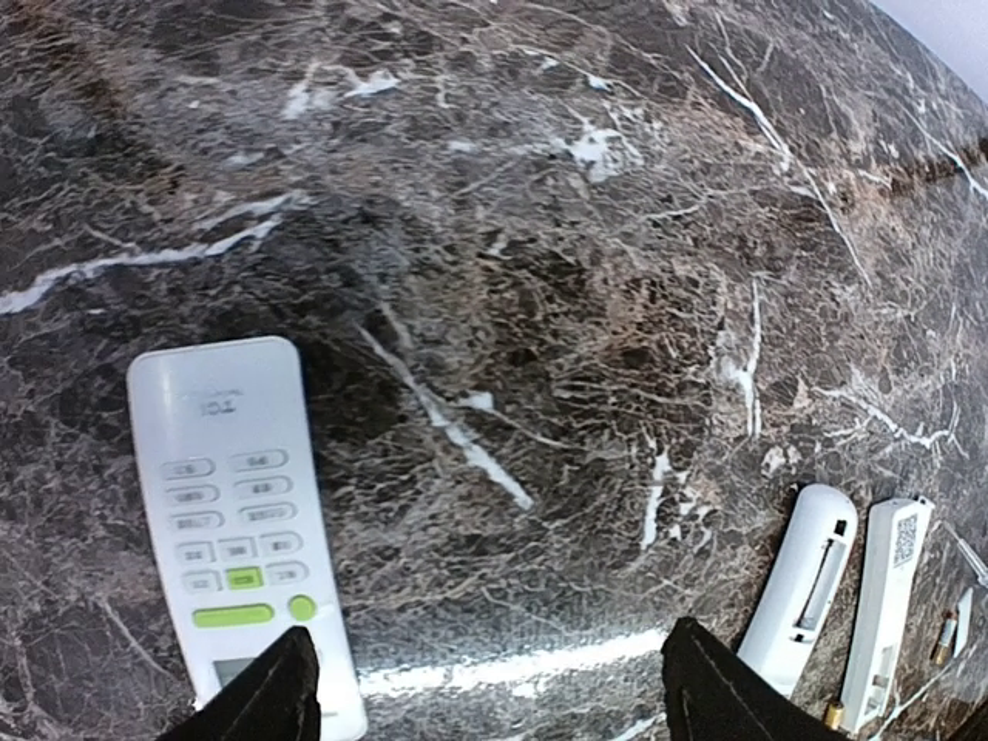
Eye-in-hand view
The forward distance from the fingertips along the tool axis to the remote at (218,409) is 6.2 cm.
To line up with the remote at (218,409), the gripper must shift left.
To face the remote at (218,409) head-on, the arm should shift in its camera frame up.
